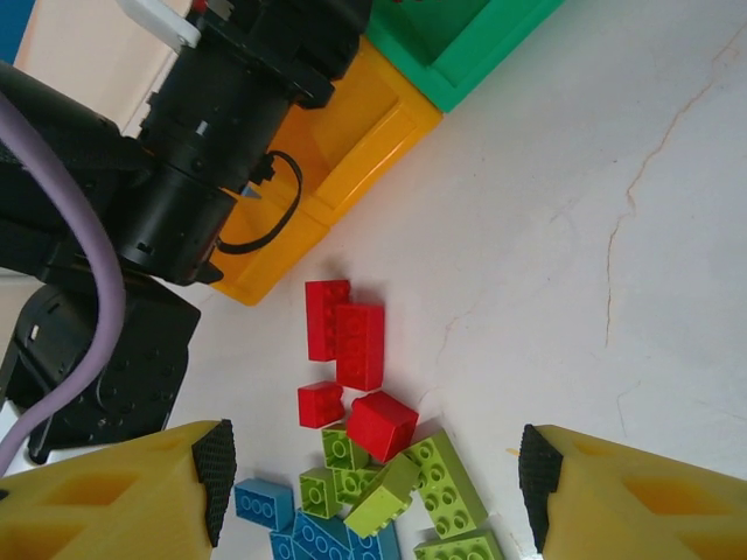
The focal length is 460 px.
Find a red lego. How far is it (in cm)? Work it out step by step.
Pixel: (379, 425)
Opposite edges: (352, 408), (408, 443)
Size in pixels = √((408 - 352)² + (443 - 408)²) = 66 px
Actual size ≈ 4.9 cm
Depth = focal length · actual size / size in pixels = 460 · 4.9 / 66 = 34.2 cm
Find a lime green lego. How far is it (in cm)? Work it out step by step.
Pixel: (447, 490)
Opposite edges: (422, 497), (467, 475)
Size in pixels = √((467 - 422)² + (497 - 475)²) = 50 px
Actual size ≈ 3.5 cm
Depth = focal length · actual size / size in pixels = 460 · 3.5 / 50 = 32.2 cm
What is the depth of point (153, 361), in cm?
21.5
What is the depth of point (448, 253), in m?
0.324
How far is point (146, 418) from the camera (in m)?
0.223
